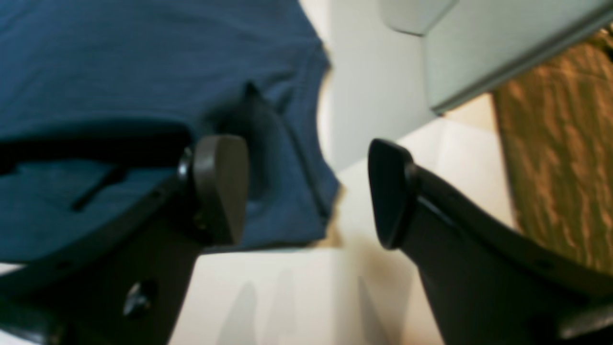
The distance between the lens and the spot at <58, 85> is 20 centimeters.
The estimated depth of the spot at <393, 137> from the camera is 28 centimeters.
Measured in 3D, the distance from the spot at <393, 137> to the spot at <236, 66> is 17 centimeters.
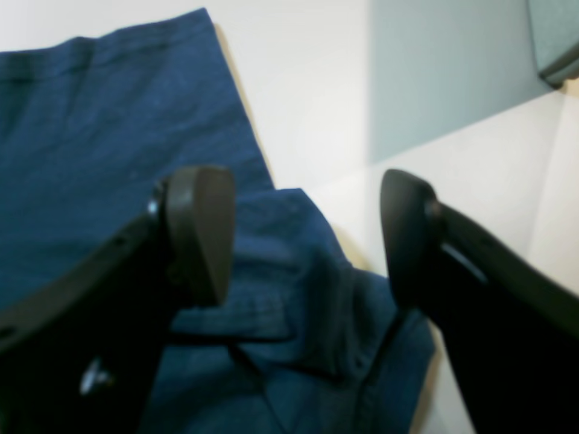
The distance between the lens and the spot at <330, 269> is 17 centimeters.
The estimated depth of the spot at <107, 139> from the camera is 18 centimeters.
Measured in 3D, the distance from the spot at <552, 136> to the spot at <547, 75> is 4 centimeters.
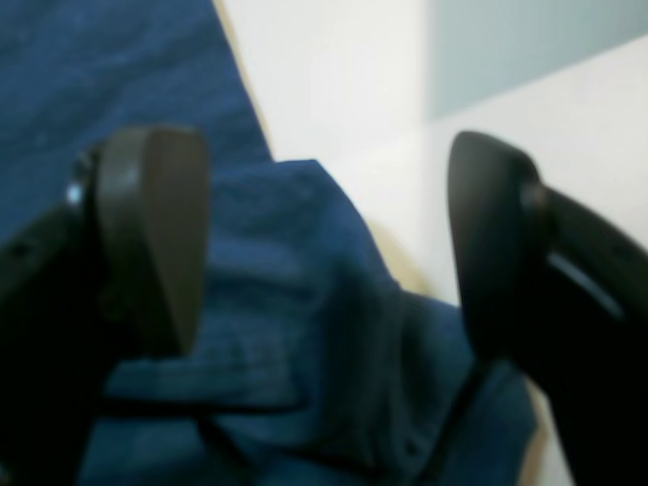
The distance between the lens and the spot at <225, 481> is 16 centimeters.
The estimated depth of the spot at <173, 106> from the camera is 18 centimeters.
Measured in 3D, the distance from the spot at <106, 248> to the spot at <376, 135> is 13 centimeters.
